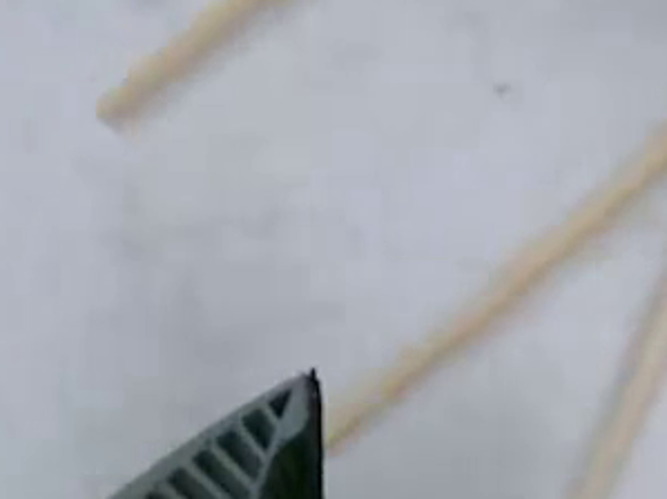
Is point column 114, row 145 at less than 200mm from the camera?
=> nope
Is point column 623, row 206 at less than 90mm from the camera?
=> nope
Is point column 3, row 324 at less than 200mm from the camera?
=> nope
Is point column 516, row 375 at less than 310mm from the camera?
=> yep
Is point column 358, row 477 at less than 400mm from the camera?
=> yep
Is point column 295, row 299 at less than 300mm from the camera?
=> yep
